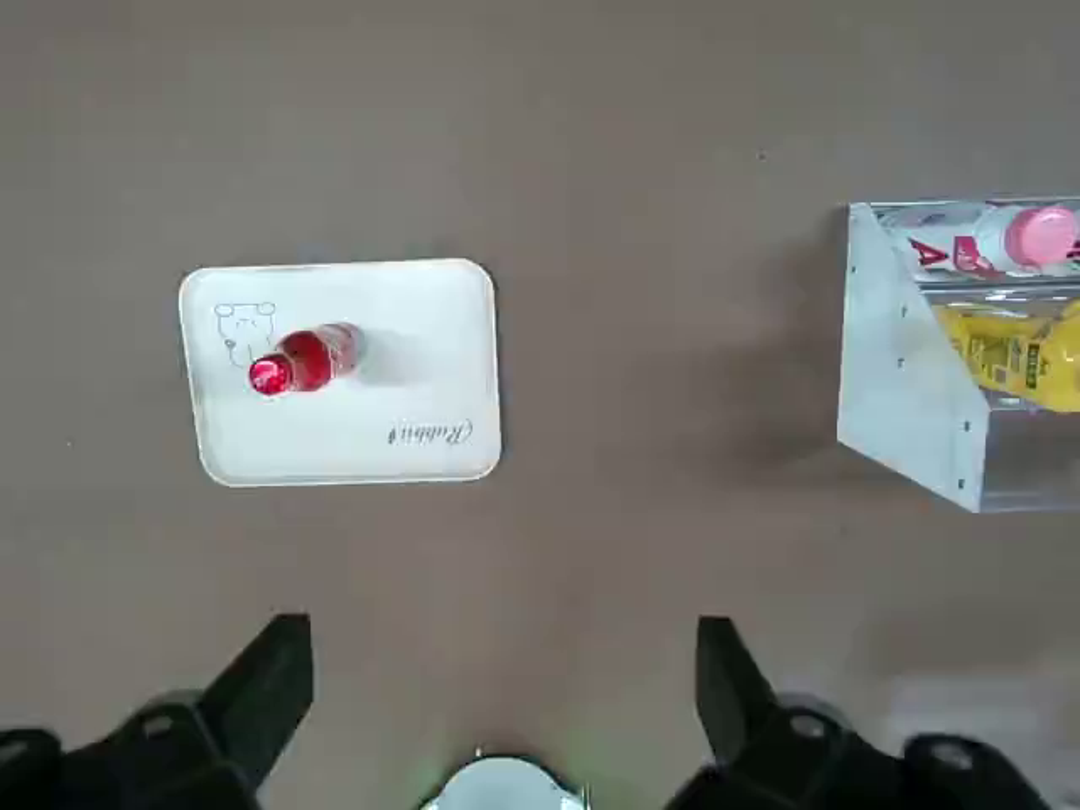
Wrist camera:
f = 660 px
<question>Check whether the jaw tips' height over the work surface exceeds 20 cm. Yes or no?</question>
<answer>Yes</answer>
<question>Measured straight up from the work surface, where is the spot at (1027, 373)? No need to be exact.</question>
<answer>24 cm</answer>
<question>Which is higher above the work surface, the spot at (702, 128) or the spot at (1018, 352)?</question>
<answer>The spot at (1018, 352)</answer>
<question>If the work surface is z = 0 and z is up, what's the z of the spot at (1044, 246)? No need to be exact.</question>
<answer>20 cm</answer>
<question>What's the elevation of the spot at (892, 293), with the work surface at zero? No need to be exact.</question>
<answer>8 cm</answer>
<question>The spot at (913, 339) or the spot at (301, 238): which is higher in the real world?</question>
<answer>The spot at (913, 339)</answer>
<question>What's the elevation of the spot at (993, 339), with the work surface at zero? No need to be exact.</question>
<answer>20 cm</answer>
